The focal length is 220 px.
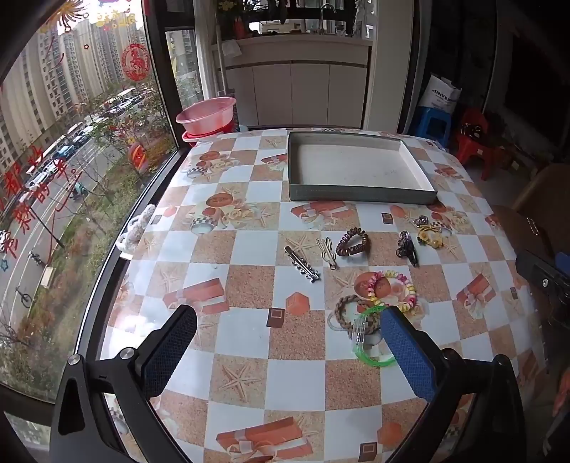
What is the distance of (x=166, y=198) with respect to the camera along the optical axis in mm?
410

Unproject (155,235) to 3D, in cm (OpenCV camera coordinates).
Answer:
(-24.1, -1.4, 34.8)

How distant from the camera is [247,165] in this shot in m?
0.456

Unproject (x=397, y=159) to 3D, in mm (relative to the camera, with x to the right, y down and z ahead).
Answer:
(268, -207, 463)

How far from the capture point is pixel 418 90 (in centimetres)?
113.6

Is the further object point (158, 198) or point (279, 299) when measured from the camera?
point (158, 198)

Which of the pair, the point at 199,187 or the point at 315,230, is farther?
the point at 199,187

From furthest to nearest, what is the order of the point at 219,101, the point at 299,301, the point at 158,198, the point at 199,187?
the point at 219,101
the point at 158,198
the point at 199,187
the point at 299,301

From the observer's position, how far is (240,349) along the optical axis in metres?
0.236

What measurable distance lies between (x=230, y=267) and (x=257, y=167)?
243 mm

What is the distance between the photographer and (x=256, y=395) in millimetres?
202

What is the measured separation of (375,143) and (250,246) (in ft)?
1.335

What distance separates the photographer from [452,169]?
455mm

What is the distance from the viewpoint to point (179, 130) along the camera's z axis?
1.206 metres

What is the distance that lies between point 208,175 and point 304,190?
22.7 cm

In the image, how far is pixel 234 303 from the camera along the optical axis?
0.272 meters

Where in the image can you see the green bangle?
[366,359]

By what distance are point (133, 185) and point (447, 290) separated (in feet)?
4.308
